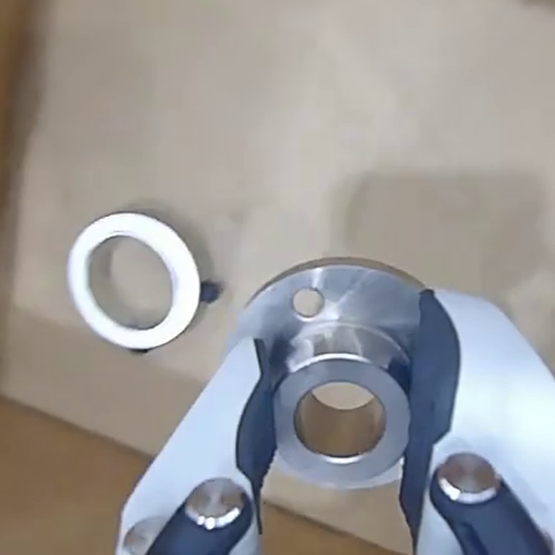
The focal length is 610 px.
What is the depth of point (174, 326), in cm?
22.1
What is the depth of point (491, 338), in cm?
10.4
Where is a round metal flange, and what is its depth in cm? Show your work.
Location: (330, 323)
Edge pixels: (314, 482), (334, 260)
Size in pixels = √((334 - 314)² + (482 - 260)²) = 223 px
Real size ≈ 4.8 cm
Distance from the camera = focal length · real size / size in pixels = 610 · 4.8 / 223 = 13.1 cm
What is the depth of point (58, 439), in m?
0.24
